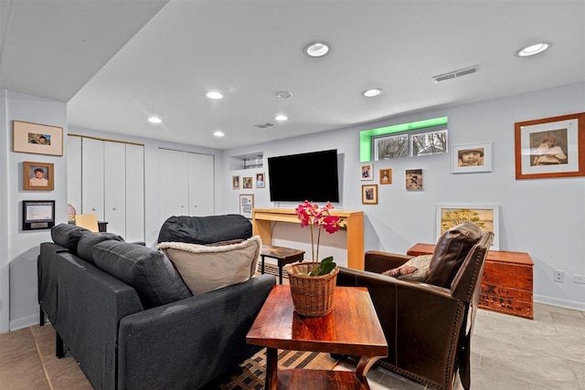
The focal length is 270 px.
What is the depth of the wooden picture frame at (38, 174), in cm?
246.7
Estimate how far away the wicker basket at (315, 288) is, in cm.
122.8
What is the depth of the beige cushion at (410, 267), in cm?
179.8
